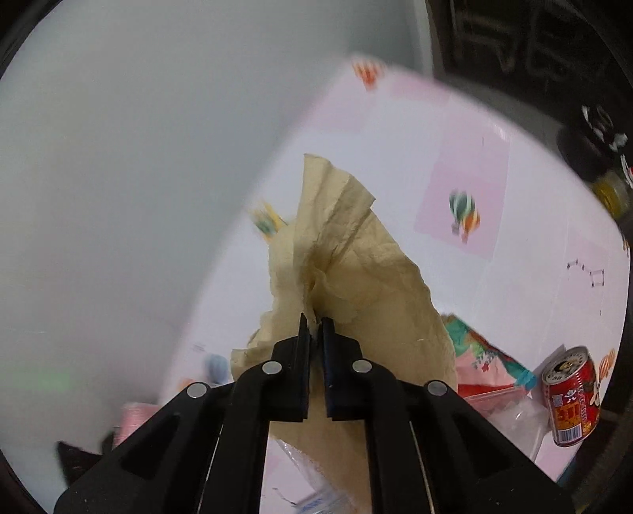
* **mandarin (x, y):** not in the image
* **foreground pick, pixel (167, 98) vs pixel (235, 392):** pixel (235, 392)
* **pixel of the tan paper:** (356, 285)
